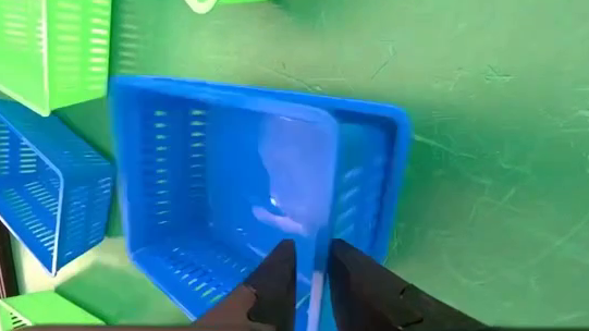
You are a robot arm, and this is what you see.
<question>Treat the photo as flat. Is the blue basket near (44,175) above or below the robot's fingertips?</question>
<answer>above</answer>
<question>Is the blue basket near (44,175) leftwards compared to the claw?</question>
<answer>yep</answer>
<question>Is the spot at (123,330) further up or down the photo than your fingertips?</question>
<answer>down</answer>
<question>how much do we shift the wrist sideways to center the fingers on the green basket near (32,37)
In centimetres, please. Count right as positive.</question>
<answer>-24.8</answer>
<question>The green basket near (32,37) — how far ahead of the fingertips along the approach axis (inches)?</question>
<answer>10.7</answer>
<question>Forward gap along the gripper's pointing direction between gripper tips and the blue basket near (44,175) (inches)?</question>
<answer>10.5</answer>
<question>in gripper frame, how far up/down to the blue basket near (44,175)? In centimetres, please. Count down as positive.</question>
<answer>6.2</answer>
